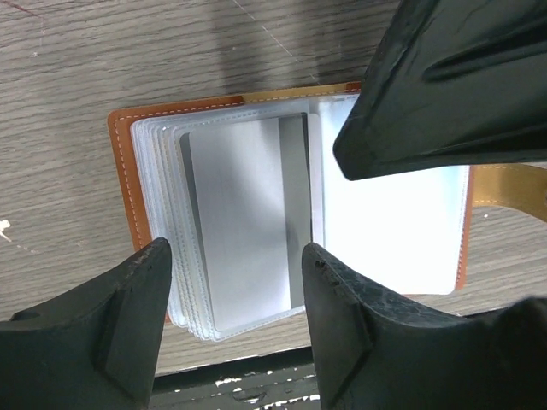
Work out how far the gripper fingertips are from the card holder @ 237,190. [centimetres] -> ~2.6 cm
